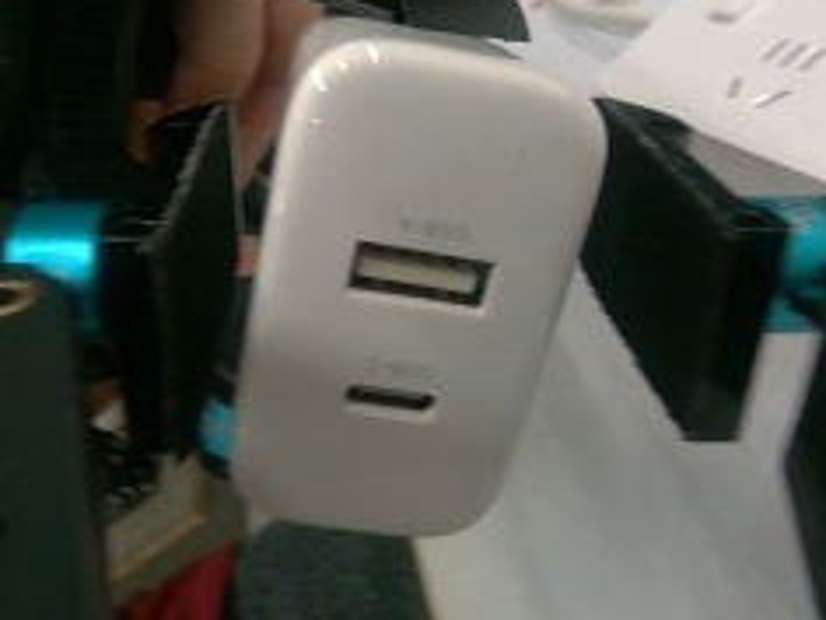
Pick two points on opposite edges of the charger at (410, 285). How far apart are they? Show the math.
Real span ≈ 3.1 cm
Edge pixels: (262, 258), (558, 312)
Apparent span = sqrt((558 - 262)^2 + (312 - 258)^2) = 301 px
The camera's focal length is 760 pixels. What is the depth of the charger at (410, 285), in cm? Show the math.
Distance from the camera = focal length * real span / apparent span = 760 * 3.1 / 301 = 7.8 cm
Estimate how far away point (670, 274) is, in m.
0.087
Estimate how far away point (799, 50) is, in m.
0.197
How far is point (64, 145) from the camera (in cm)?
15.1
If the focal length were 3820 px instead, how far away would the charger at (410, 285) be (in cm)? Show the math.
Distance from the camera = focal length * real span / apparent span = 3820 * 3.1 / 301 = 39.3 cm
